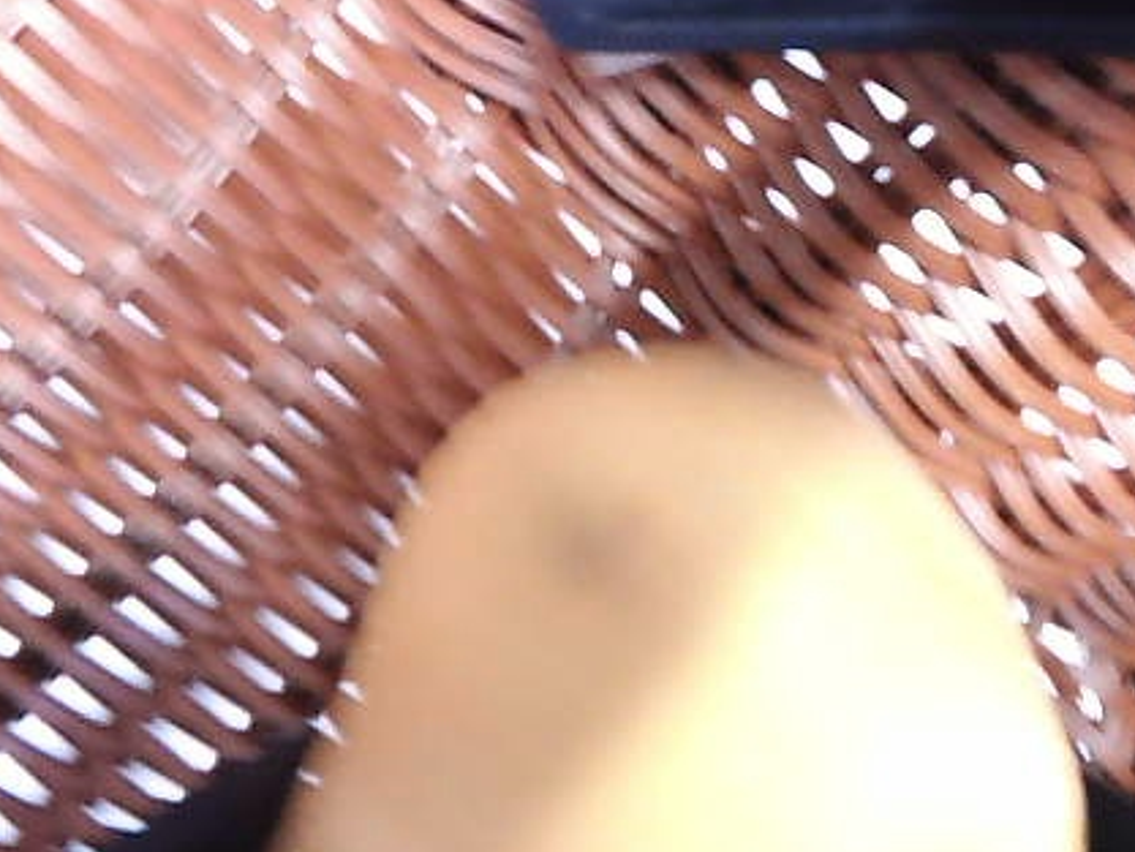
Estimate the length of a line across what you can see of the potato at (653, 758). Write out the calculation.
True size ≈ 6.0 cm
Edges: (311, 758), (1073, 758)
Size in pixels = 1073 − 311 = 762 px
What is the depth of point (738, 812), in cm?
8.7
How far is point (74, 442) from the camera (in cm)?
15.9
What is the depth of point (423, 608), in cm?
9.5
